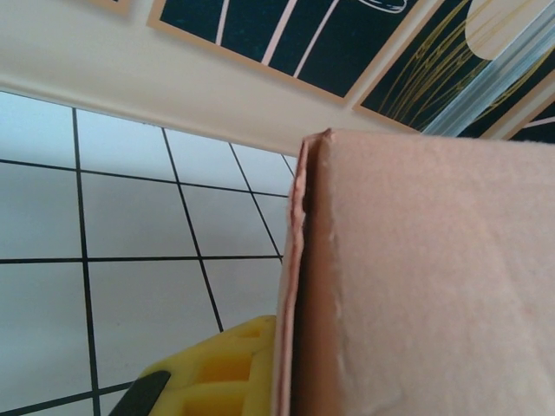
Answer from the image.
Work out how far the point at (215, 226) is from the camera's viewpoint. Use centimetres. 37.1 cm.
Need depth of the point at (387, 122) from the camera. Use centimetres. 65.1 cm.
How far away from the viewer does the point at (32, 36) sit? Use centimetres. 34.1 cm.
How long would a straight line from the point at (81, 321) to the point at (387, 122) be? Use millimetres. 593 mm.
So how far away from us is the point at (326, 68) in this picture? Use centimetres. 50.4 cm.
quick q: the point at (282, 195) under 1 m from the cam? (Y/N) Y.
